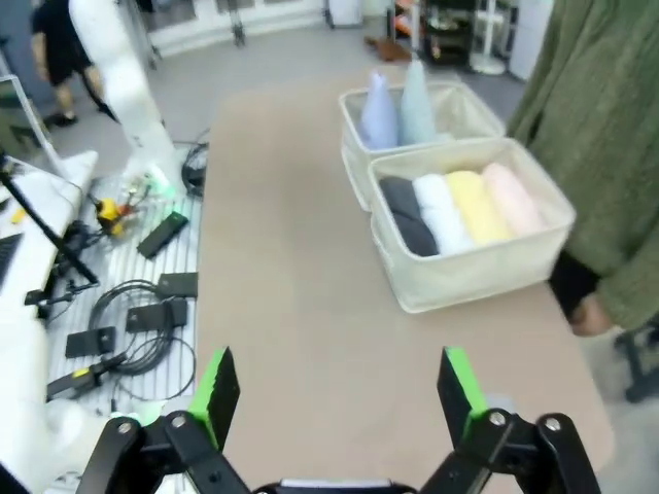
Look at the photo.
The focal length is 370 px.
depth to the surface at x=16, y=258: 815 mm
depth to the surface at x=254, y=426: 481 mm
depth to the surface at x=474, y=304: 566 mm
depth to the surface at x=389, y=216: 517 mm
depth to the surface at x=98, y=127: 3021 mm
